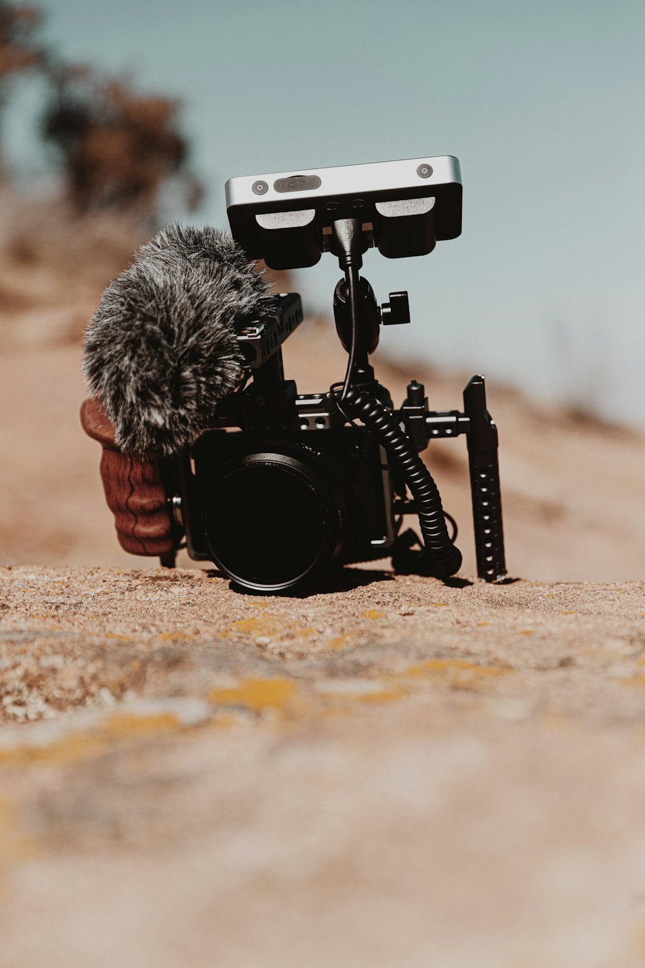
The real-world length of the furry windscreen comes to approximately 14 cm.
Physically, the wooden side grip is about 11 cm in length.
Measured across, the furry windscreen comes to 9 cm.
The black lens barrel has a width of 8 cm.
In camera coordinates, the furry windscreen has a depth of 74 cm.
